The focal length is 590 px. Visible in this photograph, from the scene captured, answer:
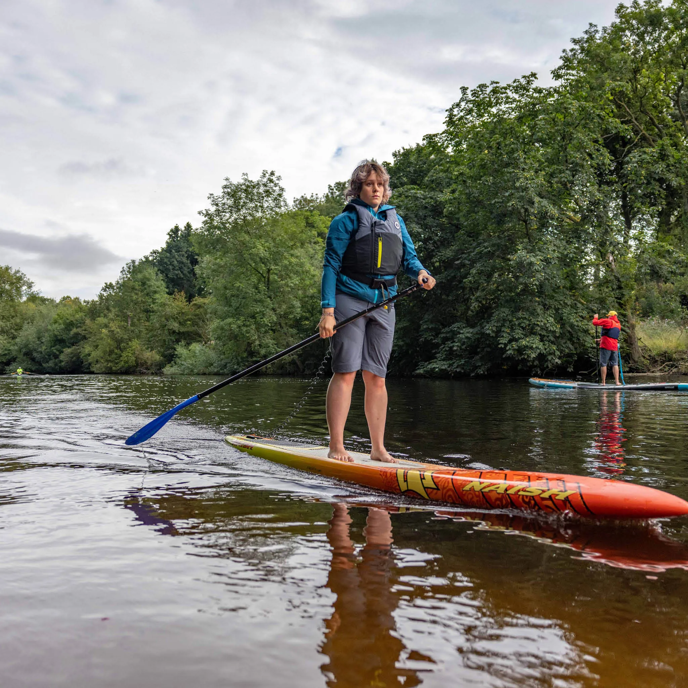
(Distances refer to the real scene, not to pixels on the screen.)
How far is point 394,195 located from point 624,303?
1068cm

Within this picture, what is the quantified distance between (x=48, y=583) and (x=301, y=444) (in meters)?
3.37

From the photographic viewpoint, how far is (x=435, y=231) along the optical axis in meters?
24.9

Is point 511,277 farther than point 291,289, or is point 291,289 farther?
point 291,289

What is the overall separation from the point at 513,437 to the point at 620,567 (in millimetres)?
3894

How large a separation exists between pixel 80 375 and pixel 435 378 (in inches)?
905

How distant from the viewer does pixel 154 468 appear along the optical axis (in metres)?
4.65

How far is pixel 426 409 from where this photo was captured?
994cm

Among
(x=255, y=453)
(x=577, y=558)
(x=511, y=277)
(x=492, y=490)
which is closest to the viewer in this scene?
(x=577, y=558)

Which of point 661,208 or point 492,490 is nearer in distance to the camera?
point 492,490

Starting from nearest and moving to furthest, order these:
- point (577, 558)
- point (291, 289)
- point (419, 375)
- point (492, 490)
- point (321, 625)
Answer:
1. point (321, 625)
2. point (577, 558)
3. point (492, 490)
4. point (419, 375)
5. point (291, 289)

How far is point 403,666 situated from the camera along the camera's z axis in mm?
1592

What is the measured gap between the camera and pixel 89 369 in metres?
58.7

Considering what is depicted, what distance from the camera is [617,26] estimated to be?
21609mm

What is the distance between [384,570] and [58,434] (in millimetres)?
5307

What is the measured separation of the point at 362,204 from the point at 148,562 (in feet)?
9.79

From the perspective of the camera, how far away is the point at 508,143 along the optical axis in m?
20.6

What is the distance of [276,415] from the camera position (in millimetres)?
9039

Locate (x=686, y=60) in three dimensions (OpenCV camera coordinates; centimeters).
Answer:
(1197, -991, 2073)

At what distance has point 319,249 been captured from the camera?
37.6 m

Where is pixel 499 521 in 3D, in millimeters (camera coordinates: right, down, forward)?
(796, 906, 3033)

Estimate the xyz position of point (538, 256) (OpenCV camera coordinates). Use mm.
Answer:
(6245, -2828, 19094)
